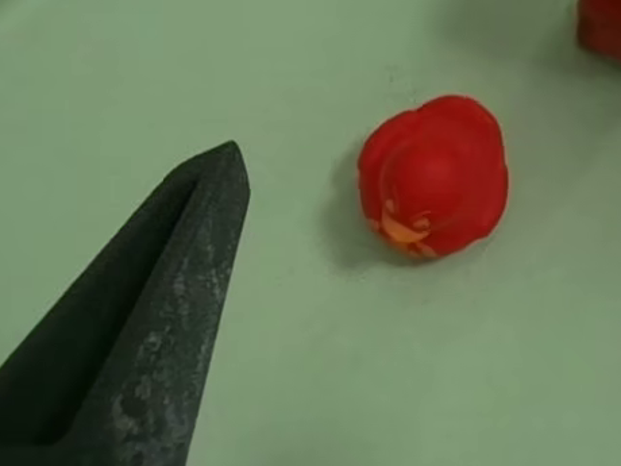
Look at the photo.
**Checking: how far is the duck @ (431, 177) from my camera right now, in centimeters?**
23.9 centimeters

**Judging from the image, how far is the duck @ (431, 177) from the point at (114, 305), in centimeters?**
15.4 centimeters

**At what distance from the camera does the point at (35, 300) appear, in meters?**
0.276 meters

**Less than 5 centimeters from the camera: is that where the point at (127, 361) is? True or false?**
false

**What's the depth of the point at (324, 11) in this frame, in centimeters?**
29.8 centimeters

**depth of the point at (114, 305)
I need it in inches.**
3.8 inches

